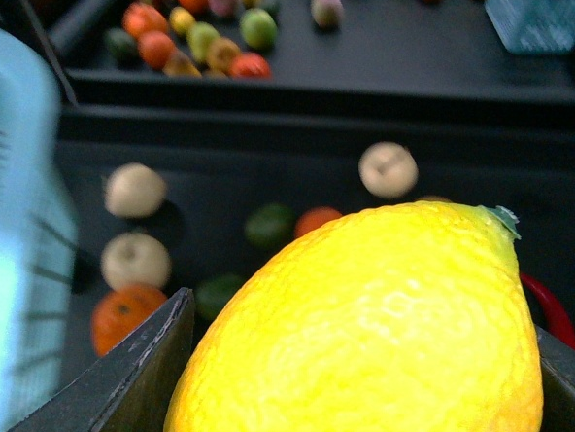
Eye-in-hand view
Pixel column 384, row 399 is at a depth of 5.8 centimeters.
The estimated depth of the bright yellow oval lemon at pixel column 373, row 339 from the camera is 6.0 centimeters.
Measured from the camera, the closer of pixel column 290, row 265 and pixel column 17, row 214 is pixel column 290, row 265.
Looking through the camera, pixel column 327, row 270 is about 6.8 centimeters away.
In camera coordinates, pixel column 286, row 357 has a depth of 6.1 centimeters.
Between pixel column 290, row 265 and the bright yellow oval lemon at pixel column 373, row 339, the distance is 2.2 centimeters.
